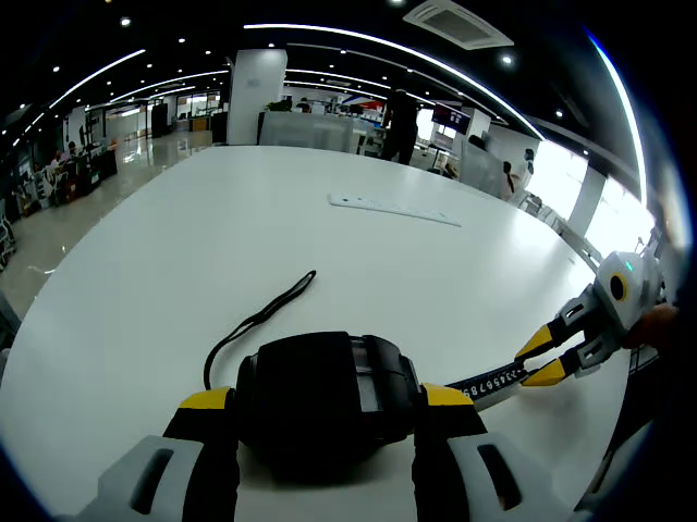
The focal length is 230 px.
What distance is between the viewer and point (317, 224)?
1.065 feet

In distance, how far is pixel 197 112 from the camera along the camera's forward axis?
3782 millimetres

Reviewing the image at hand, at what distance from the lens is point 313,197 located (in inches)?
15.82

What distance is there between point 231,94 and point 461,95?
17.810 ft

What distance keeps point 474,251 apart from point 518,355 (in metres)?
0.242

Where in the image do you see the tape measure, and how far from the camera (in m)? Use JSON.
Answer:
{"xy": [327, 375], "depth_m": 0.070}

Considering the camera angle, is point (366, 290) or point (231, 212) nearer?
point (366, 290)

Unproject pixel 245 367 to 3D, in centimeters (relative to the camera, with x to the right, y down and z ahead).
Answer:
(-3.9, 4.0, 9.0)

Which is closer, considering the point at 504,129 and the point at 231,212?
the point at 231,212

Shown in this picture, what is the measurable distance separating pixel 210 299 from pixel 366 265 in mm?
173

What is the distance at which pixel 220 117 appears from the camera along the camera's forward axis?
3675 millimetres

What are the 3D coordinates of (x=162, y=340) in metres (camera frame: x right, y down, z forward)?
(-0.142, 0.054, 0.144)

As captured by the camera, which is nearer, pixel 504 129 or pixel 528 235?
pixel 528 235

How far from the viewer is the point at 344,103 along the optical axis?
488.0 centimetres

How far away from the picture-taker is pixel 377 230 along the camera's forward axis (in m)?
0.346

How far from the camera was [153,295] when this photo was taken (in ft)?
0.572

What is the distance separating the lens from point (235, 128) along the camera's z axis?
371.2cm

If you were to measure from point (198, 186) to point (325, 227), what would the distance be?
29.3 centimetres
